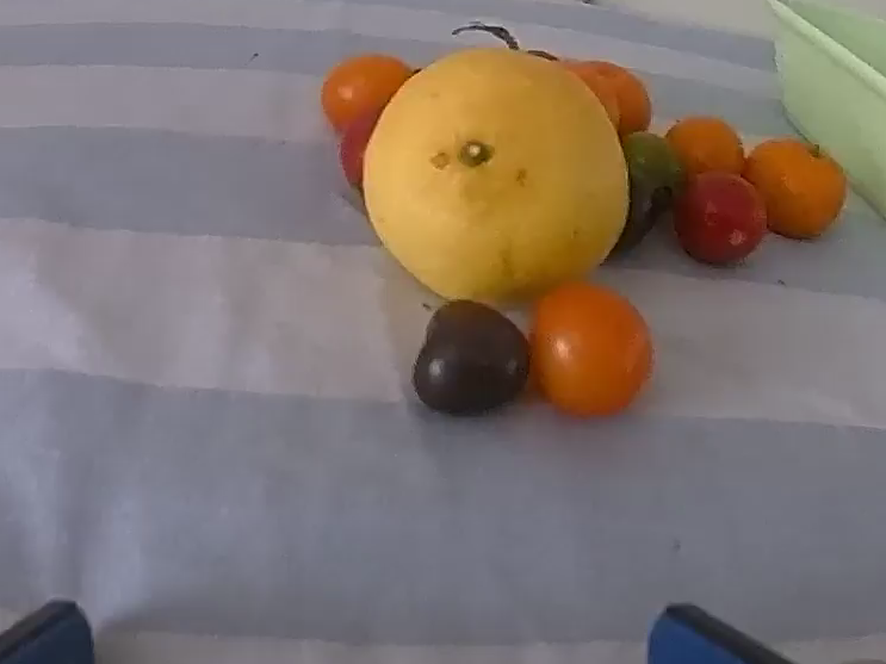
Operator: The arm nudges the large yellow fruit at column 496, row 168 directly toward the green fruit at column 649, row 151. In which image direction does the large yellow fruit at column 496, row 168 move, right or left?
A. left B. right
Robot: B
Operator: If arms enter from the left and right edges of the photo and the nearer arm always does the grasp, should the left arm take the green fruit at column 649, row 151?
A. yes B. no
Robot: B
